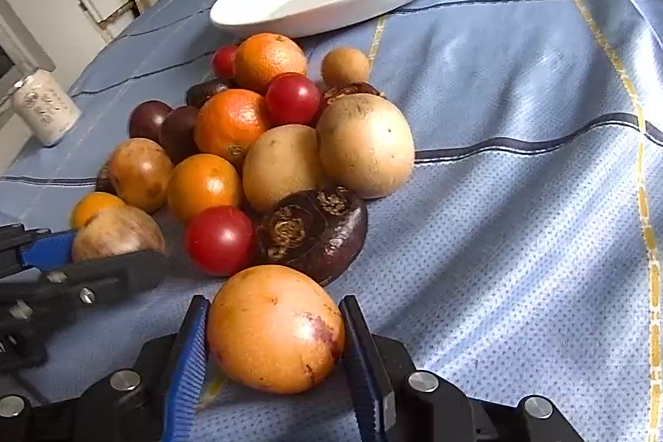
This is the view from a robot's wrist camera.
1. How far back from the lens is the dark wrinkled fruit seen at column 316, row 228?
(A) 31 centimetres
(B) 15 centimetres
(B)
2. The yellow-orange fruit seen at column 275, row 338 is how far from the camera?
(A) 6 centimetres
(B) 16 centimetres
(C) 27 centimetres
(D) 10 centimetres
(D)
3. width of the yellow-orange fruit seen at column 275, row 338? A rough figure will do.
4 centimetres
